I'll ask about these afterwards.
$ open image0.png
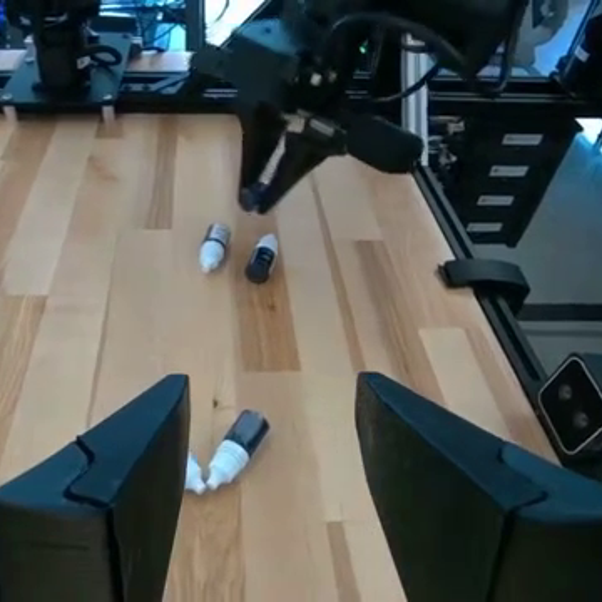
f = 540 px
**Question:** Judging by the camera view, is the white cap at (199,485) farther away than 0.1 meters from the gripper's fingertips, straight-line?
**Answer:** Yes

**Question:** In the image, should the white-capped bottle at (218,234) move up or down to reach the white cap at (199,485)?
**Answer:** down

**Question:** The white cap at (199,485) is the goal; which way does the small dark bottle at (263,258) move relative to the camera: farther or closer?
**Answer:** closer

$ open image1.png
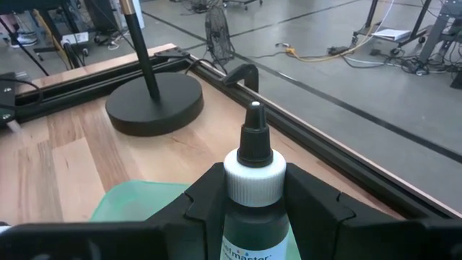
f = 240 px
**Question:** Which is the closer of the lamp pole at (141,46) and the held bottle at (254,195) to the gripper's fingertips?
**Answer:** held bottle

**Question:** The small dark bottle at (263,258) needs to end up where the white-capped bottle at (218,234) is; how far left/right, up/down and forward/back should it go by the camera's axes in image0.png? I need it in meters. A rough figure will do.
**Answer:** left: 0.03, up: 0.02, forward: 0.02

